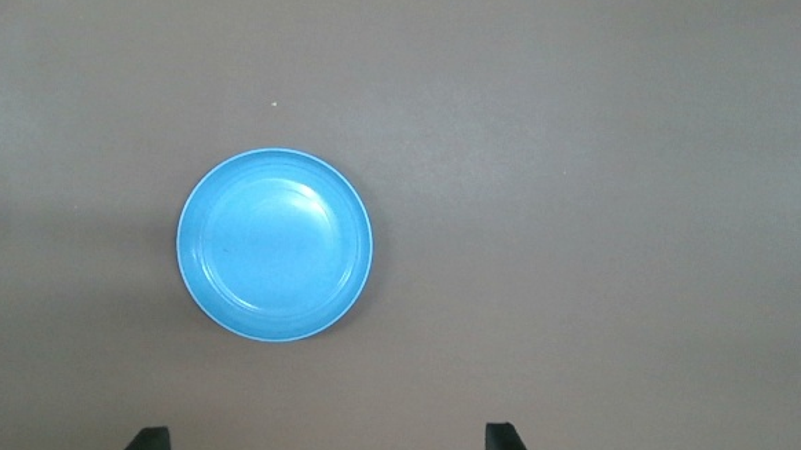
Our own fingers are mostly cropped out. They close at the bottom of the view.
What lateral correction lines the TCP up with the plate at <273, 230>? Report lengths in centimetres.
7.9 cm to the left or so.
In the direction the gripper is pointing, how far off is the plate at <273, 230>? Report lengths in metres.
0.395 m in the pointing direction.
